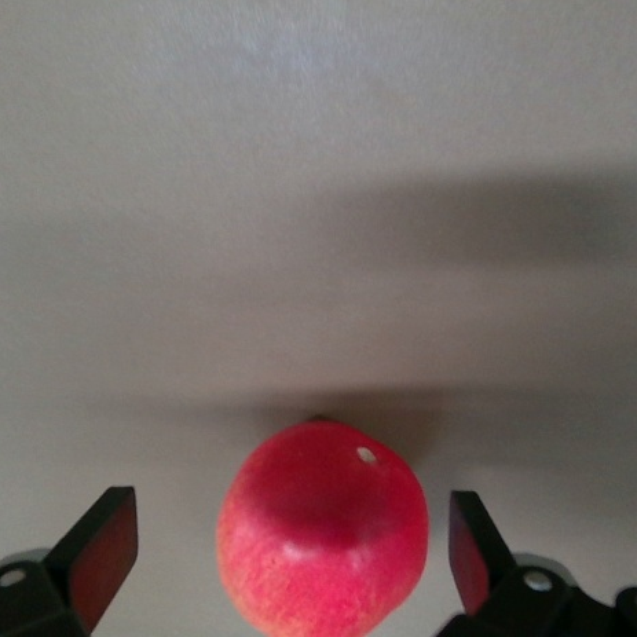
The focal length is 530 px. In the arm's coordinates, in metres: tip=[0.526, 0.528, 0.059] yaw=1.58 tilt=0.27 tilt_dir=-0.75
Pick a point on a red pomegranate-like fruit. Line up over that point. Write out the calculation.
Red pomegranate-like fruit: at (322, 541)
Where the gripper would land: (308, 471)
Offset right in the image ≈ 0.008 m
Offset up in the image ≈ -0.015 m
Image right, in the arm's axes = (cos(yaw), sin(yaw)) = (cos(1.58), sin(1.58)) = (-0.009, 1.000)
Image up, in the arm's axes = (-sin(yaw), cos(yaw)) = (-1.000, -0.009)
Move = offset right × image right + offset up × image up = 0.008 × (-0.009, 1.000) + (-0.015) × (-1.000, -0.009) = (0.015, 0.008) m
Target = tip + move = (0.526, 0.528) + (0.015, 0.008) = (0.541, 0.536) m
Length of the move = √(0.015² + 0.008²) = 0.017 m
Lined up before moving (within 0.02 m)? 0.017 < 0.02, so yes
